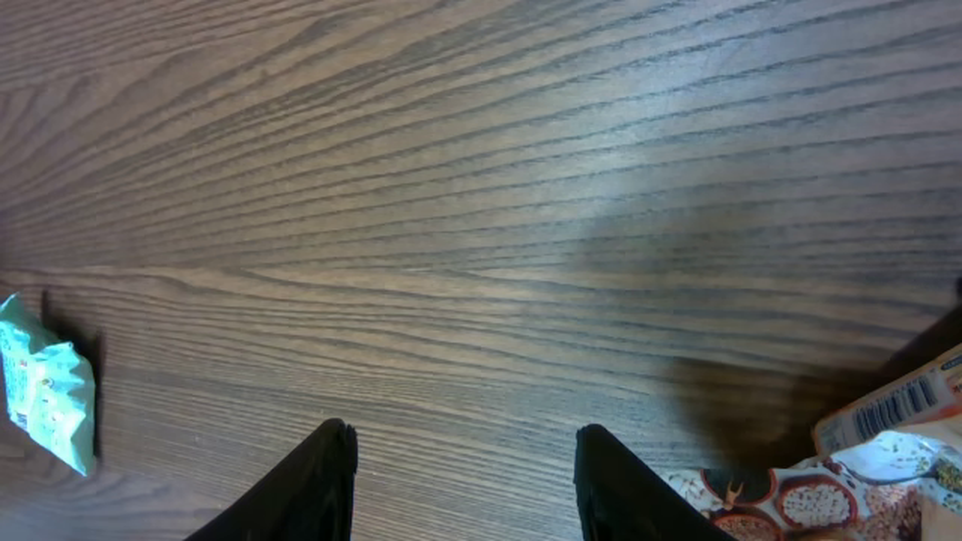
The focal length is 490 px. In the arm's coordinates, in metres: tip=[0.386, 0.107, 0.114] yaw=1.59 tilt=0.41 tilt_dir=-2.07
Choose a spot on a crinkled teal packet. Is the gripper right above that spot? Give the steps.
Crinkled teal packet: at (48, 374)
Going straight down, the gripper lands at: (581, 290)
Error right in the image ≈ -0.341 m
Error up in the image ≈ -0.087 m
Image right, in the arm's axes = (cos(yaw), sin(yaw)) = (cos(1.59), sin(1.59)) = (-0.019, 1.000)
Image up, in the arm's axes = (-sin(yaw), cos(yaw)) = (-1.000, -0.019)
Move = error right * image right + error up * image up = -0.341 * (-0.019, 1.000) + (-0.087) * (-1.000, -0.019) = (0.093, -0.339) m
Target = tip + move = (0.386, 0.107) + (0.093, -0.339) = (0.479, -0.232) m
Length of the move = sqrt(0.093^2 + (-0.339)^2) = 0.352 m
Lined up (within 0.02 m)? 0.352 >= 0.02, so no
